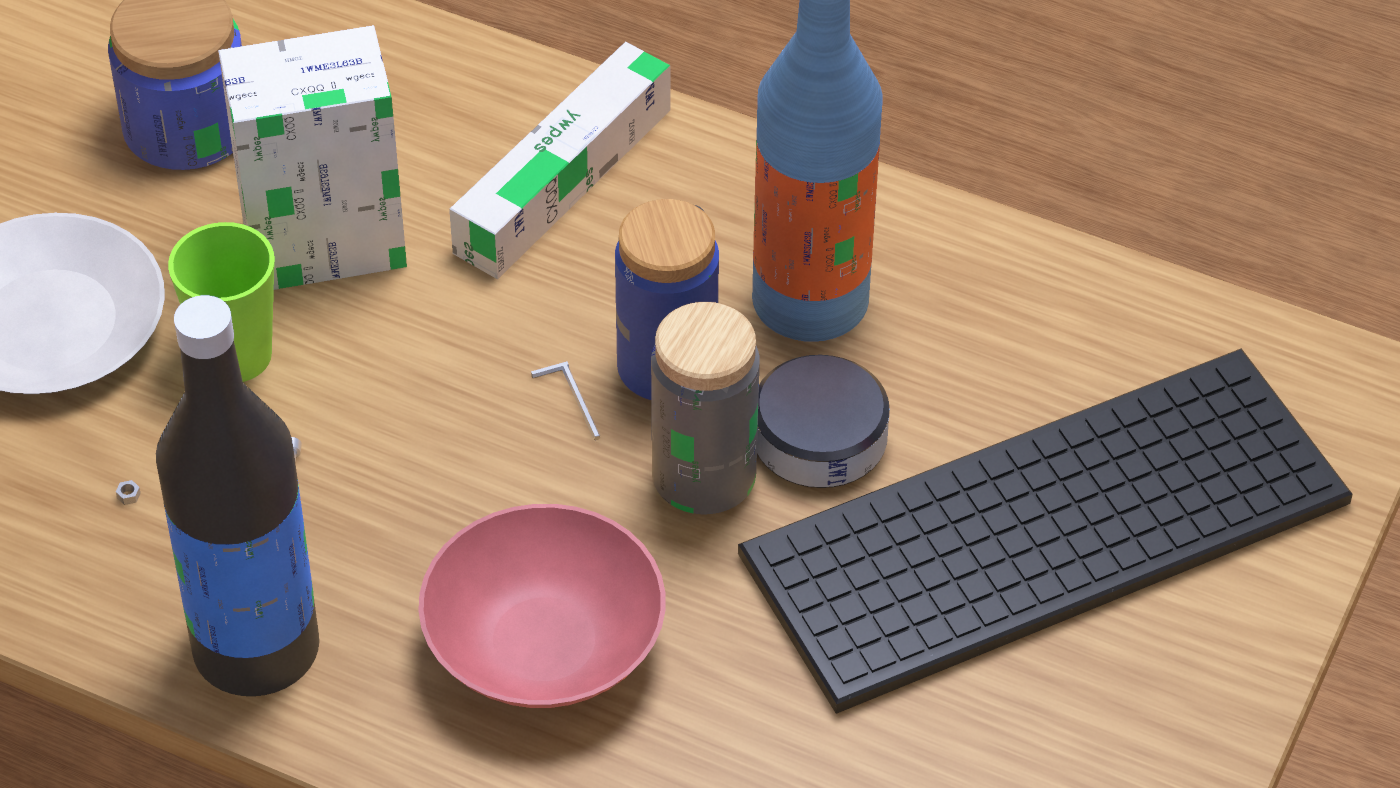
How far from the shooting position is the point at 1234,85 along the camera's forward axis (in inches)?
131.14

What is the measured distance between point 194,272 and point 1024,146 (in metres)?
1.289

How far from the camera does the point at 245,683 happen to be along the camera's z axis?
202.5 centimetres

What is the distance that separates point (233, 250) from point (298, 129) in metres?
0.093

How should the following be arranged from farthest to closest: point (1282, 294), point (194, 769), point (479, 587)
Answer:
point (1282, 294) > point (194, 769) > point (479, 587)

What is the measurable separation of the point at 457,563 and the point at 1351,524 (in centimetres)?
55.0

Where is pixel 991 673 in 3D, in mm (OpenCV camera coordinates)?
(173, 166, 2049)

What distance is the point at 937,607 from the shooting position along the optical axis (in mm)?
2061

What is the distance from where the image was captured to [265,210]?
85.69 inches

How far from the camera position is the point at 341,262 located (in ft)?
7.317

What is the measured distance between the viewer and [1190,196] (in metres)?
3.239

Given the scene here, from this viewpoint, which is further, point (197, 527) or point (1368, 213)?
point (1368, 213)

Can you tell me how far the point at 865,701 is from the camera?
2.033 meters

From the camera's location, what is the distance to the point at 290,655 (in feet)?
6.626

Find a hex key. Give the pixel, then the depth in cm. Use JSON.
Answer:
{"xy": [575, 392], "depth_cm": 217.8}

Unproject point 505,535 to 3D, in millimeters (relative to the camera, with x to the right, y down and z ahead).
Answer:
(-117, 85, 2076)

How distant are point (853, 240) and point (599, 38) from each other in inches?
49.57

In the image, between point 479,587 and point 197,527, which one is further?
point 479,587
